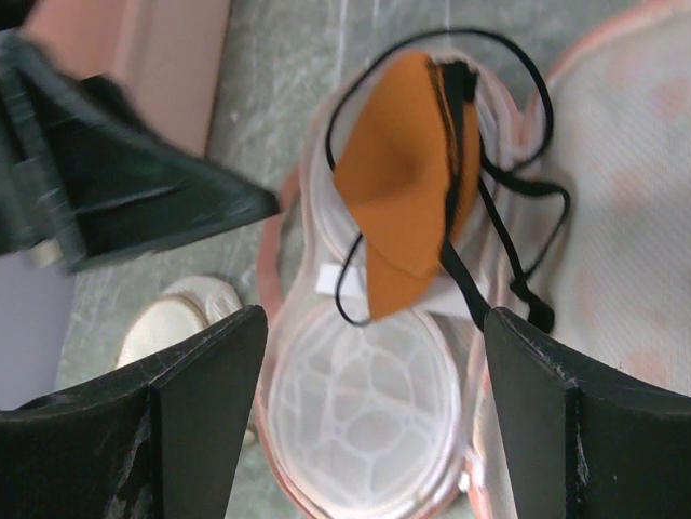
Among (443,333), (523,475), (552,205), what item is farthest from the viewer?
(443,333)

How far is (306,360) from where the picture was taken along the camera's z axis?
1.159ft

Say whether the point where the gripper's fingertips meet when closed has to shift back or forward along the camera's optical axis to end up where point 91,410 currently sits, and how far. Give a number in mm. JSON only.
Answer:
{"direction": "back", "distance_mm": 77}

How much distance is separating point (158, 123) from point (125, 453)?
1.490ft

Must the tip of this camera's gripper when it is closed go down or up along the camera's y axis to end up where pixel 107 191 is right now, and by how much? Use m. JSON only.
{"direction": "up", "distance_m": 0.047}

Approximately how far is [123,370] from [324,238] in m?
0.261

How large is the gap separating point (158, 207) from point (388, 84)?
0.474 ft

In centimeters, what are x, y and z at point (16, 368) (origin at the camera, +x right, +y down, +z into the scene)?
(-44.7, 14.8, 68.4)

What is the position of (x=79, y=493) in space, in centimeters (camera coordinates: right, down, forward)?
(-3.5, 3.1, 6.6)

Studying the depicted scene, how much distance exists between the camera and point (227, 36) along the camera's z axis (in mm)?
548

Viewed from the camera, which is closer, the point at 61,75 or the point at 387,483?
the point at 61,75

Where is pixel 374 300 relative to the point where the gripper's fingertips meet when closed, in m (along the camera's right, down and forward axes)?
(0.009, 0.008, 0.148)

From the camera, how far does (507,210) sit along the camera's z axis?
0.266 meters

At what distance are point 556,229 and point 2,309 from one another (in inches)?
28.30

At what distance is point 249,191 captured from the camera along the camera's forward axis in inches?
8.58

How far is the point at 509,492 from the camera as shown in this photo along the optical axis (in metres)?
0.245

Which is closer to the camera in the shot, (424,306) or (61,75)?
(61,75)

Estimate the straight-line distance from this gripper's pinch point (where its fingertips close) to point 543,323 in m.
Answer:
0.118

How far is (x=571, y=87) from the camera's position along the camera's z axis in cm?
24.9

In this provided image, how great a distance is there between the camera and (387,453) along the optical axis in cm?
30.0

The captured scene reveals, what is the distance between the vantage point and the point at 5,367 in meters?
0.675

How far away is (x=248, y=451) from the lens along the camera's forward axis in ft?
1.341

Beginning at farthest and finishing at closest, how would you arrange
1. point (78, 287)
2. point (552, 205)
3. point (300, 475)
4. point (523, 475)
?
point (78, 287)
point (300, 475)
point (552, 205)
point (523, 475)

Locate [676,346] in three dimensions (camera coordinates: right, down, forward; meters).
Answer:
(0.130, 0.034, 0.171)

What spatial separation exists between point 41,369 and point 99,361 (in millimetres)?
149

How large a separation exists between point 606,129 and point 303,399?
26.5 centimetres
